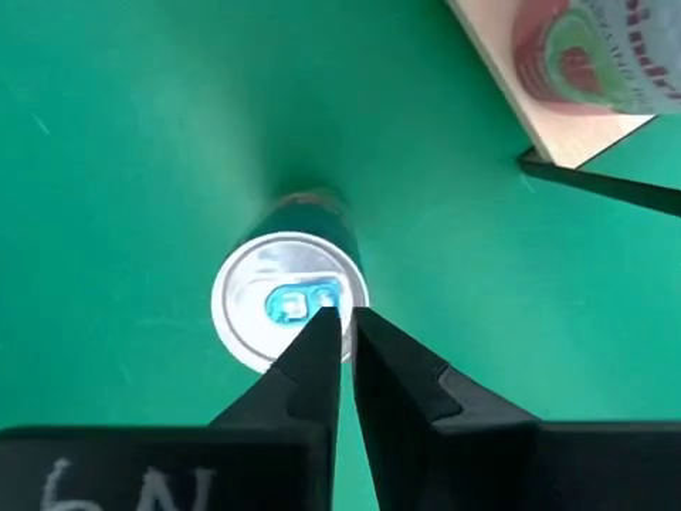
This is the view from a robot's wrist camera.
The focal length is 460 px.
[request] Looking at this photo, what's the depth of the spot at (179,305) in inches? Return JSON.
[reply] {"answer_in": 11.6}
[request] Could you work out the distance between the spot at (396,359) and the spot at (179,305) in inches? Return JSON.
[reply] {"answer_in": 9.7}
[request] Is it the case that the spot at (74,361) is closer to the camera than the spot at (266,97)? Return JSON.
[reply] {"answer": false}
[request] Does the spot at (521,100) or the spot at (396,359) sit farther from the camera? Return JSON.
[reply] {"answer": "spot at (521,100)"}
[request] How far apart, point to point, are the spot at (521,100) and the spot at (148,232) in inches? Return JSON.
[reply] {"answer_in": 8.7}
